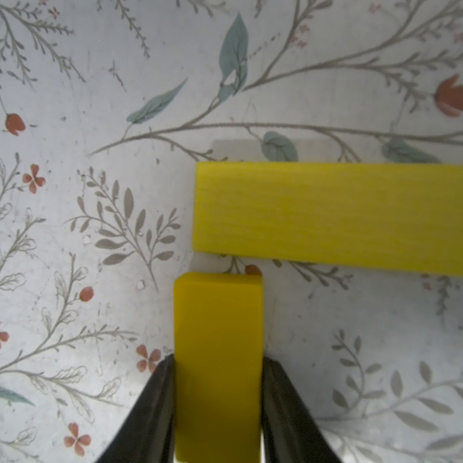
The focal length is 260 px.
How do I reposition the tool tip sideways and up or down so it's aimed at the long yellow block at (414, 217), in centimeters? 5.3 cm to the right and 5.7 cm up
